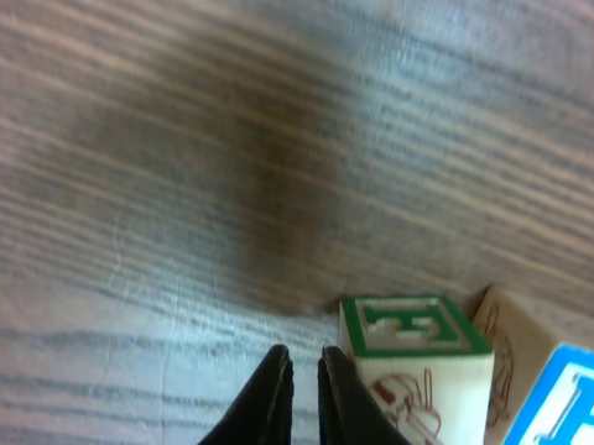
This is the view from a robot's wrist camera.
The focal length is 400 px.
Input: Please report the distance between the lens and the surface at (250,56). Answer in m.
Output: 0.095
Input: What's farther from the viewpoint: the surface at (282,387) or the surface at (88,225)?
Output: surface at (88,225)
Input: Roughly how far is the surface at (20,320) from the surface at (250,56) in the actual scene? Answer in m.
Output: 0.096
Input: Distance of the surface at (291,87) from the lens? Answer in m.
Output: 0.096
Input: How far from the camera would you say the surface at (140,174) is? Answer in m.
Output: 0.102
Input: depth of the surface at (20,320)
Answer in m.
Output: 0.113
